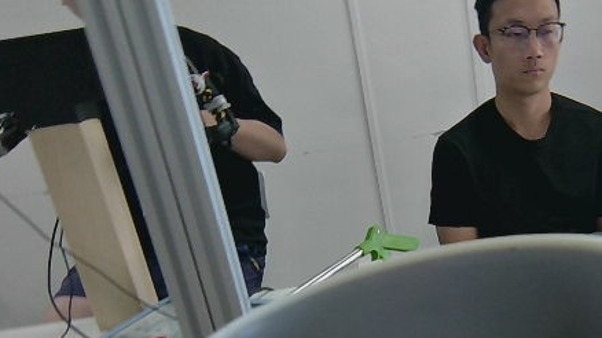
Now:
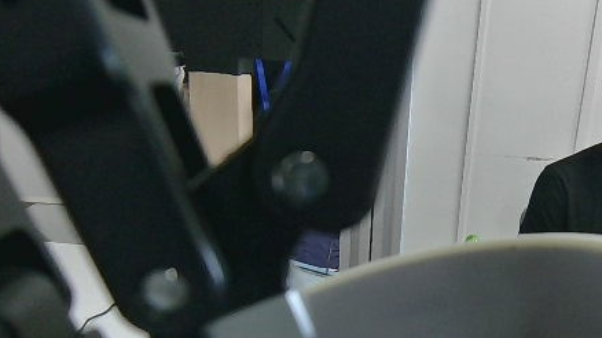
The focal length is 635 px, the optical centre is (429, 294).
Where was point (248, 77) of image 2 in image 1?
[94, 121]
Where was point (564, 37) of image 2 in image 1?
[439, 4]
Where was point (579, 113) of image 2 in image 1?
[474, 76]
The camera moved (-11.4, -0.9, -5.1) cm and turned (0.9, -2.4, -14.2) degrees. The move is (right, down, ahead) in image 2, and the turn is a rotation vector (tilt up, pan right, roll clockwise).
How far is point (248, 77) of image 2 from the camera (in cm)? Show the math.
Same point in image 1: (94, 121)
Lens distortion: small
Without the rotation = (94, 121) rotated by (-0.9, 2.4, 14.2) degrees = (178, 63)
Disparity in x = 178 - 248 = -70 px
Pixels from centre = 178 - 429 = -251 px
Depth = (focal length * move right - pixels from centre * move ahead) / disparity = (635 * (-11.4) - (-251) * (-5.1)) / (-70) = (-7239 - 1280.1) / (-70) = -8519.1 / (-70) = 121.7 cm
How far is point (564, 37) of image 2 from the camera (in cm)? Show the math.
Same point in image 1: (439, 4)
Lens distortion: small
Without the rotation = (439, 4) rotated by (-0.9, 2.4, 14.2) degrees = (535, 29)
Disparity in x = 535 - 564 = -29 px
Pixels from centre = 535 - 429 = 106 px
Depth = (focal length * move right - pixels from centre * move ahead) / disparity = (635 * (-11.4) - 106 * (-5.1)) / (-29) = (-7239 - (-540.6)) / (-29) = -6698.4 / (-29) = 231.0 cm
